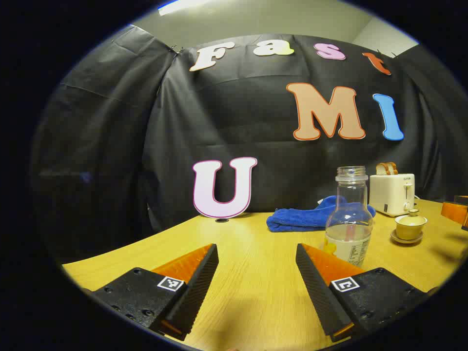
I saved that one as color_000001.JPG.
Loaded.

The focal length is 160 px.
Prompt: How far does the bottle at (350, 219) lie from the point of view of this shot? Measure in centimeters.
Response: Roughly 14.0 centimetres.

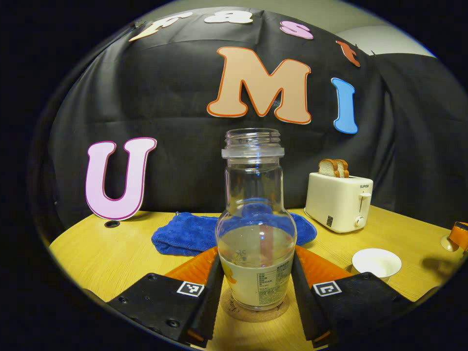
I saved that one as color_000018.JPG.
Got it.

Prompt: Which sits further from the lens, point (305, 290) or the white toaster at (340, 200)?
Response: The white toaster at (340, 200).

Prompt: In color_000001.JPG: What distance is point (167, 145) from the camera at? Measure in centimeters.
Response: Roughly 80.0 centimetres.

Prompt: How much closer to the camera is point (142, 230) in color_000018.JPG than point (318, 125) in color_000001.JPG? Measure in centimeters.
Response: 24.9 centimetres.

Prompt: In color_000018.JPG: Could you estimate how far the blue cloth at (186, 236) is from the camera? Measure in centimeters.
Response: Roughly 27.8 centimetres.

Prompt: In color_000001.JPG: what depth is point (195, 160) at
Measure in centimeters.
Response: Roughly 76.4 centimetres.

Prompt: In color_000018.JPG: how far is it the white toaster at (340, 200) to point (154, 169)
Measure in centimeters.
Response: Roughly 52.6 centimetres.

